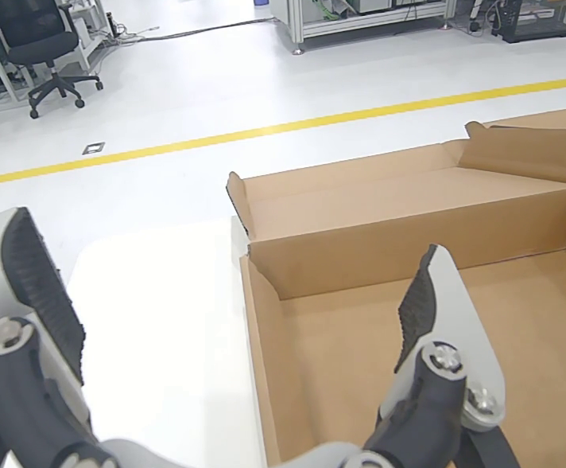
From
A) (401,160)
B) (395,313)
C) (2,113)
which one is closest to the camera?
(395,313)

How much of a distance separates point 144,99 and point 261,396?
277.6 centimetres

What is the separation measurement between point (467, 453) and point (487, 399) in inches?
0.46

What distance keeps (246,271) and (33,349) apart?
24.7 cm

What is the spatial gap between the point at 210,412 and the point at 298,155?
168.1 cm

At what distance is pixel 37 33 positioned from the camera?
2.470m

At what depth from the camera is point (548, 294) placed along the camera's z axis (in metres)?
0.362

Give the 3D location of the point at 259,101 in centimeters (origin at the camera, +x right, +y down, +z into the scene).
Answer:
(-14.5, -83.2, 237.9)

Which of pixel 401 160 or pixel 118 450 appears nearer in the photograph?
pixel 118 450

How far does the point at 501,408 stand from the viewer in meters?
0.084

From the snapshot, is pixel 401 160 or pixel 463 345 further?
pixel 401 160

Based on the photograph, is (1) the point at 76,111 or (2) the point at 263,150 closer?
(2) the point at 263,150

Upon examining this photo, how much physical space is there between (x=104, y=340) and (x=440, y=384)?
35.7cm

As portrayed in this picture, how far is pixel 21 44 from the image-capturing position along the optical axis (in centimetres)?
245.5

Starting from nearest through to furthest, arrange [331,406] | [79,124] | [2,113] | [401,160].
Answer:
1. [331,406]
2. [401,160]
3. [79,124]
4. [2,113]

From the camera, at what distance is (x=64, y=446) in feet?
0.203

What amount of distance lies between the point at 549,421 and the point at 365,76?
251.9cm

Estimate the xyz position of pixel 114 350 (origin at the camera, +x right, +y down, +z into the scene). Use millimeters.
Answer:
(-163, 114, 352)

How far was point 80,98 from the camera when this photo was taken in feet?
8.578

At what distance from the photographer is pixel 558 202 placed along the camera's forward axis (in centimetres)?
37.7

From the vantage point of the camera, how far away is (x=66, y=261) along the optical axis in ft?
4.808

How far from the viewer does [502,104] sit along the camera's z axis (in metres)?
2.087

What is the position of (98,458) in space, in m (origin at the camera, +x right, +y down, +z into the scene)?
(-0.030, 0.037, 0.059)
